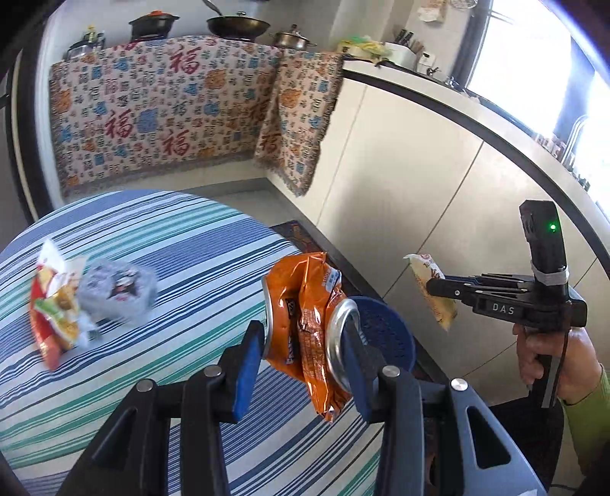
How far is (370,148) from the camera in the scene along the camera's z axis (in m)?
0.660

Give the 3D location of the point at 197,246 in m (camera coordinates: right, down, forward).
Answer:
(-0.133, -0.019, 0.276)

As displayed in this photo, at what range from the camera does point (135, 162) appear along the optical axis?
27.54 inches

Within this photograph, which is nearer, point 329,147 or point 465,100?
point 465,100

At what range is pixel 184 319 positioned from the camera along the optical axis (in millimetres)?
204

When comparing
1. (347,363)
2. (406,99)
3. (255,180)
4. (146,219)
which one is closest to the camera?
(347,363)

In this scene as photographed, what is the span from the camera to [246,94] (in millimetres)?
777

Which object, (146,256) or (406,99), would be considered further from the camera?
(406,99)

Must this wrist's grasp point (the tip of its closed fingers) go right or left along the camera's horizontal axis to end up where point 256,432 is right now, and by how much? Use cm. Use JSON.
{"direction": "left", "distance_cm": 3.8}

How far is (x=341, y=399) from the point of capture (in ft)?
0.345

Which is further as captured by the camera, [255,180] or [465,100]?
[255,180]

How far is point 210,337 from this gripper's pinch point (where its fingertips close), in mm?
117

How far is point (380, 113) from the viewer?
0.580m

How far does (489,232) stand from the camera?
0.436 metres

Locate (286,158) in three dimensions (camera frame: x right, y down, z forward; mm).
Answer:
(-70, -448, 951)

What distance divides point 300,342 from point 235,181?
1.152 metres

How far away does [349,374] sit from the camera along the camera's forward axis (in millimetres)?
89

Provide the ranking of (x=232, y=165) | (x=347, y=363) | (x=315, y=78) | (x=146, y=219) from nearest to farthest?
1. (x=347, y=363)
2. (x=146, y=219)
3. (x=315, y=78)
4. (x=232, y=165)

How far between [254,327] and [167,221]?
0.893 feet

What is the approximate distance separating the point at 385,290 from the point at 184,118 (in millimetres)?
1008

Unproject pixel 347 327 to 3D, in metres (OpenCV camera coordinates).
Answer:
(0.021, 0.031, 0.104)

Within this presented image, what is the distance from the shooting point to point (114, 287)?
0.168 meters

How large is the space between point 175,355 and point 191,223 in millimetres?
196

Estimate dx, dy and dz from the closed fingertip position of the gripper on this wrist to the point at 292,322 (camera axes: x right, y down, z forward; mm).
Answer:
(-4, -4, -17)

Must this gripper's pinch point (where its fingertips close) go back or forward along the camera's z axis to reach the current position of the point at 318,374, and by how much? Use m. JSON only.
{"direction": "back", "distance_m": 0.025}

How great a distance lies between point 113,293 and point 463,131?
0.716 meters

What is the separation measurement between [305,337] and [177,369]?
0.453ft
